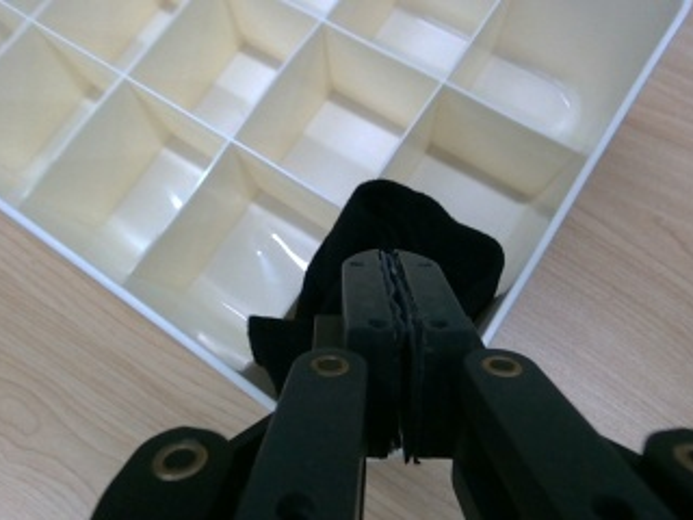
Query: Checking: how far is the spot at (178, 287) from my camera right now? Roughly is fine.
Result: 207 millimetres
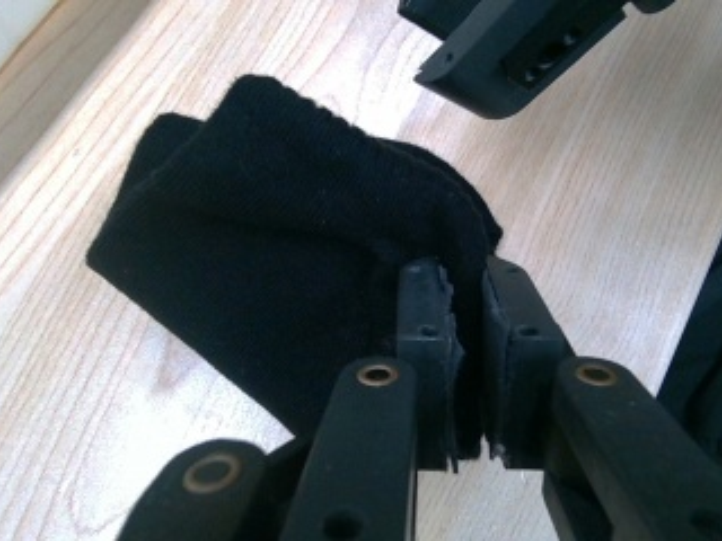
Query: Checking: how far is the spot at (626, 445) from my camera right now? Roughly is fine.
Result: 52 millimetres
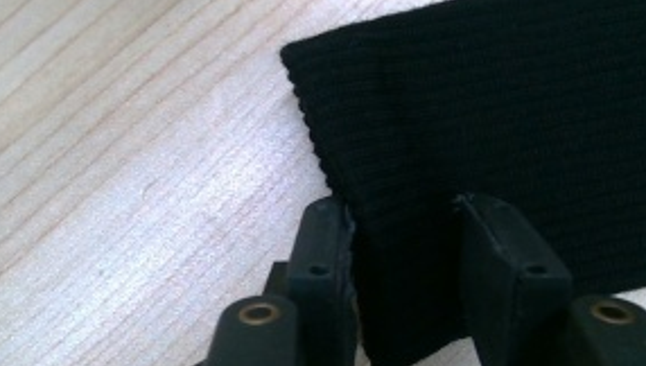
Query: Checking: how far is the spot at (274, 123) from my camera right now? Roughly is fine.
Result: 120 millimetres
